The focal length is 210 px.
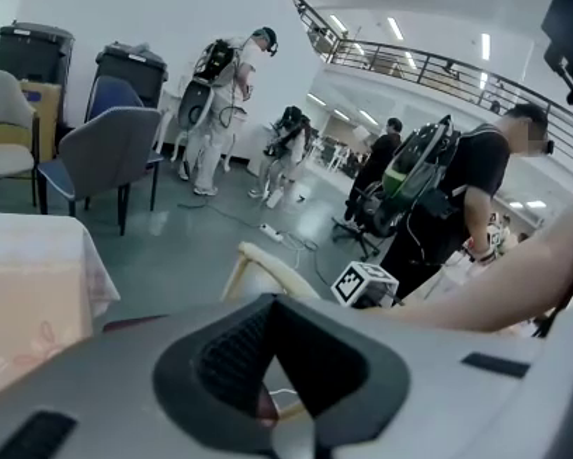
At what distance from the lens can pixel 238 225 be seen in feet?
5.993

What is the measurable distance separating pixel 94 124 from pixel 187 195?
1.353m

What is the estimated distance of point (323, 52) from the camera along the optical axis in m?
4.247

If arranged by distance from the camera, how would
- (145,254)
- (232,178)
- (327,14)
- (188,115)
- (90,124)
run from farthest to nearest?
(327,14) > (232,178) > (188,115) > (145,254) > (90,124)

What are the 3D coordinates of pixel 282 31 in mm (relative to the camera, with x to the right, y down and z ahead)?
(-15, -2755, 2183)

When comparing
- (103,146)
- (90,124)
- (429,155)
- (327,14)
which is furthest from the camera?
(327,14)

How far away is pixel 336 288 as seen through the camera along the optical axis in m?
0.381

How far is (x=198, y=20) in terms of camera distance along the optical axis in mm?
1502

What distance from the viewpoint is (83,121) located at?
1499 millimetres

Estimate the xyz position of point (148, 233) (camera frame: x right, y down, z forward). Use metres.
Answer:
(-0.897, 0.054, 1.238)

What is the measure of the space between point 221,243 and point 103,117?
1.146m

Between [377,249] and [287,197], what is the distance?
135.6cm

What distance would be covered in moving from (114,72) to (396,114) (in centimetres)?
461.8

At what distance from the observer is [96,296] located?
1.509ft

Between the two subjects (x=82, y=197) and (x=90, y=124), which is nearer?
(x=90, y=124)

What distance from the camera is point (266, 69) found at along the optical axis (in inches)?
95.46

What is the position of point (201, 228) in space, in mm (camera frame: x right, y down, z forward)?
(-650, 1, 1561)

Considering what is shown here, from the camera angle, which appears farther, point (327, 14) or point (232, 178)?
point (327, 14)

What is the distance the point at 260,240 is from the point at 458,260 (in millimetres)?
1390

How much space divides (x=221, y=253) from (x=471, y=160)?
1500 millimetres

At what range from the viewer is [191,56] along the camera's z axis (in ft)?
5.725

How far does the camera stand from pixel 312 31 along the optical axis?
12.251 feet

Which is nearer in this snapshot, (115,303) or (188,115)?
(115,303)
